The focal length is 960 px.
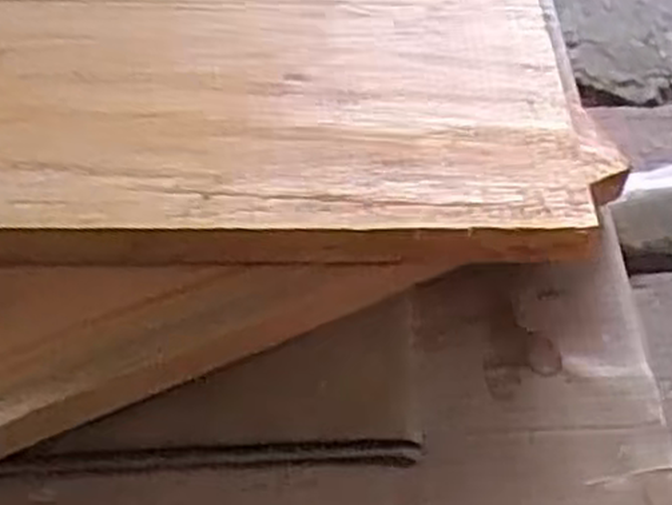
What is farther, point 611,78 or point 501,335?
point 611,78

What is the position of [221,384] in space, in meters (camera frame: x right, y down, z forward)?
(-0.039, 0.045, 0.326)

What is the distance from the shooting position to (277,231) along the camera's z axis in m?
0.314

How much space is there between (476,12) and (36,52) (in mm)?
169

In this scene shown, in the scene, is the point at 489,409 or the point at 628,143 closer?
the point at 489,409

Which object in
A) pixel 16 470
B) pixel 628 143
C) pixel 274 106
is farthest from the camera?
pixel 628 143

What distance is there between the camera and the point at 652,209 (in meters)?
1.296

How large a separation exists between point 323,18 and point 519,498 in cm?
19.4

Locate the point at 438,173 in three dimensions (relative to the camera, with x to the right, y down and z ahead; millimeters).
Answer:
(36, -28, 330)

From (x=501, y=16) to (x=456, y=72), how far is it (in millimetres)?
36

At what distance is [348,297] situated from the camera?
1.099 ft

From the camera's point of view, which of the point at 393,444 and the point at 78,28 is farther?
the point at 78,28

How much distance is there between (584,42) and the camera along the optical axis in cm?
147.9

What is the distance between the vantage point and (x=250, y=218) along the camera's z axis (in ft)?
1.028

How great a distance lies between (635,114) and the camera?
1446 mm

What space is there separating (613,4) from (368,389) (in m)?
1.373

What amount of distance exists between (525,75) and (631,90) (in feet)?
3.853

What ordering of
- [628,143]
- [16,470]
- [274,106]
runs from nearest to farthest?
[16,470]
[274,106]
[628,143]

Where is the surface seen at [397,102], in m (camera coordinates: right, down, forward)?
(0.022, -0.055, 0.349)

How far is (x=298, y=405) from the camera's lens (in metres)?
0.323

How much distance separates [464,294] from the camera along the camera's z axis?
0.353 metres

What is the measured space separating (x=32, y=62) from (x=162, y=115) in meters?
0.053

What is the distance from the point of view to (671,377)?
118.7 cm
